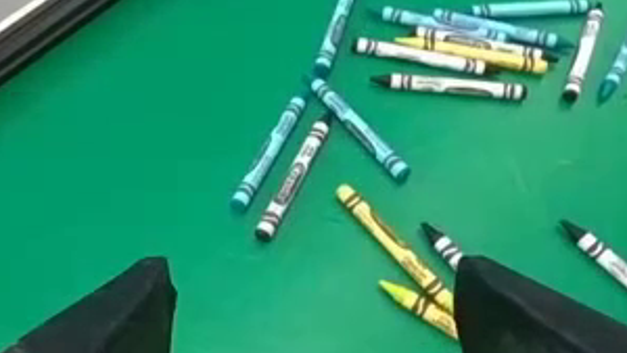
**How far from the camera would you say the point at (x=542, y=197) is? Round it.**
~37 centimeters.

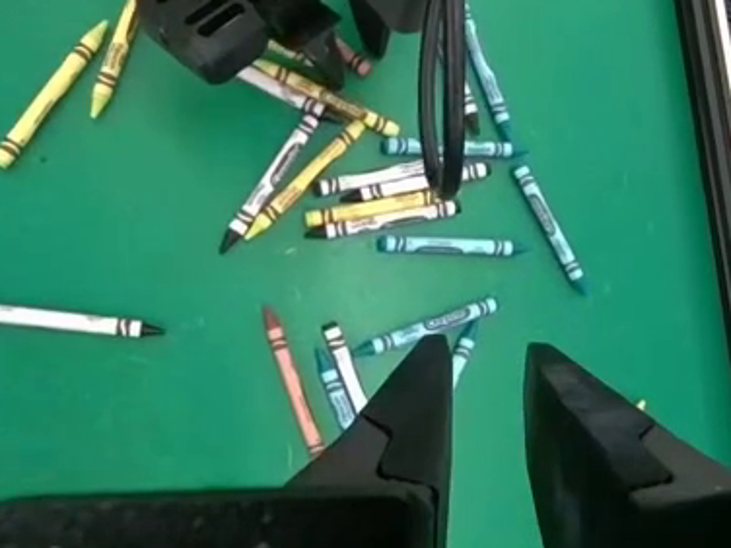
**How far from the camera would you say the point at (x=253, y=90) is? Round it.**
~36 centimeters.

